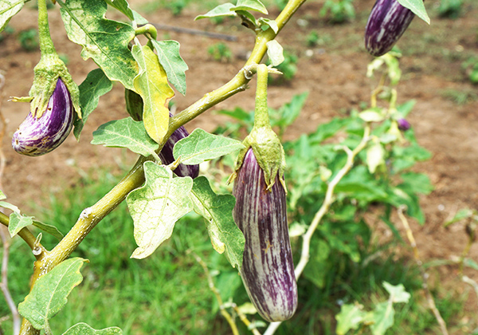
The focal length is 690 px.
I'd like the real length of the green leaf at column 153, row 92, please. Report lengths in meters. 0.066 meters
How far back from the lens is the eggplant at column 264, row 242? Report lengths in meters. 0.523 meters
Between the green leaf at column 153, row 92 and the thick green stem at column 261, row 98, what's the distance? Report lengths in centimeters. 7.7 centimeters
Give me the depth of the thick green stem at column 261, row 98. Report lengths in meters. 0.492 meters
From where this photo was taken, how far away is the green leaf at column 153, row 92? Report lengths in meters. 0.479 meters
